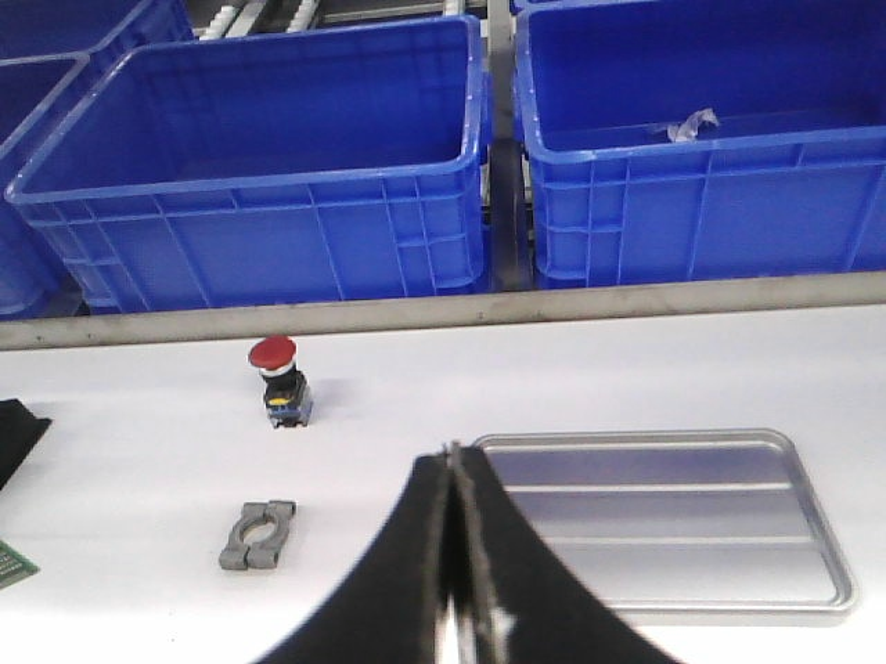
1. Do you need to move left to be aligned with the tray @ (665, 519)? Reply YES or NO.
NO
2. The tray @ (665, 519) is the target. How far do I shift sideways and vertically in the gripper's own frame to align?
right: 148 millimetres, down: 220 millimetres
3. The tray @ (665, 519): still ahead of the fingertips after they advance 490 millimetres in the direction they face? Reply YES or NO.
NO
